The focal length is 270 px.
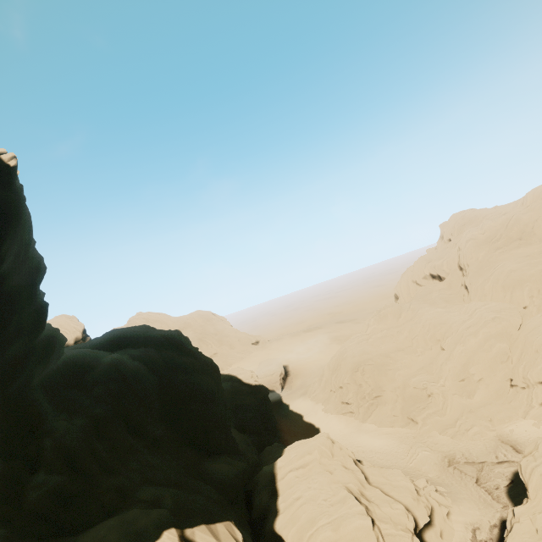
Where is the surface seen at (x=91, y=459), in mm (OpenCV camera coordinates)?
(-11659, 12266, 17641)

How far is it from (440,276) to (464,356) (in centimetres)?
2517

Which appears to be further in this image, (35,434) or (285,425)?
(285,425)

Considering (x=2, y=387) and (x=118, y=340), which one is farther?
(x=118, y=340)

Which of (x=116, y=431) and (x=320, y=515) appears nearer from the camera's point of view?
(x=320, y=515)

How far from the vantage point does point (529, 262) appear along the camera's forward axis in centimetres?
4453

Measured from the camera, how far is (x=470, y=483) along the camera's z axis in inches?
1161

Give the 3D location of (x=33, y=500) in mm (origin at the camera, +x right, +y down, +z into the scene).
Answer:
(-12251, 11815, 13977)

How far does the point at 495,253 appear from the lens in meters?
49.6

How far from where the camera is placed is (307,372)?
6956cm

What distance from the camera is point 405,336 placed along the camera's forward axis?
156ft

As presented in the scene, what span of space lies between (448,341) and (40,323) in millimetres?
49789

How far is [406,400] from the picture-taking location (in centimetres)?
4209

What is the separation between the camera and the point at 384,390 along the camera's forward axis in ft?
144

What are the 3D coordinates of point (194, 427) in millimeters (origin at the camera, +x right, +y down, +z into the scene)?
(-8339, 17000, 29484)

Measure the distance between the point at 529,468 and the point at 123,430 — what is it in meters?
30.9

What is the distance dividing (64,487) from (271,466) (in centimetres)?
1751

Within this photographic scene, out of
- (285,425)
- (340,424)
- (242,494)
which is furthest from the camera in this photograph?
(285,425)

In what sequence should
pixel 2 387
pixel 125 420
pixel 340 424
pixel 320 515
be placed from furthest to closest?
pixel 340 424 > pixel 125 420 > pixel 320 515 > pixel 2 387

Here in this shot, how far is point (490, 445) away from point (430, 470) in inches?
330

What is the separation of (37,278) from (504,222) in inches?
2803

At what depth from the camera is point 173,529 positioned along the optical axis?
14055mm

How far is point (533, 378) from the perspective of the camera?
33781 mm
